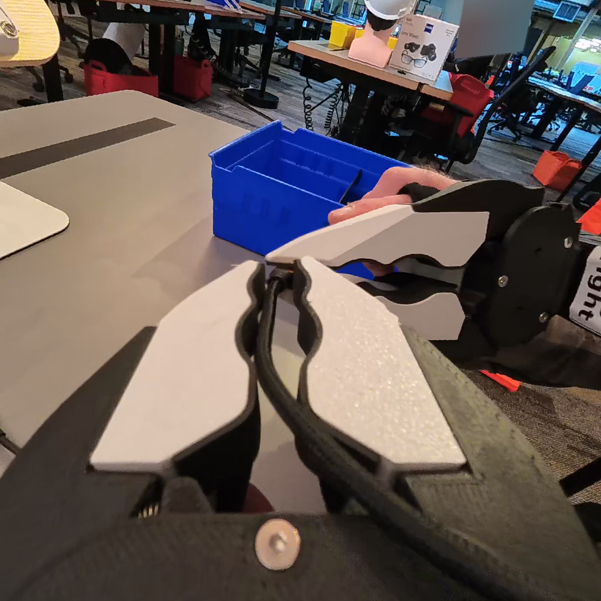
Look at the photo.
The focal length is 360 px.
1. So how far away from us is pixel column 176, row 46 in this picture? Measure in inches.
138.9 in.
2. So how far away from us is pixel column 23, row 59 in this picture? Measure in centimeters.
30.5 cm.
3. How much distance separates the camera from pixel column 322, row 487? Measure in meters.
0.252 m.
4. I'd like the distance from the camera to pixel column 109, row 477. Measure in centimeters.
6.0 cm.
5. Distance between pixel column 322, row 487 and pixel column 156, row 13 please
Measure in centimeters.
301.6 cm.
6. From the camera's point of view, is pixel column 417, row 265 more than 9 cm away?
Yes.
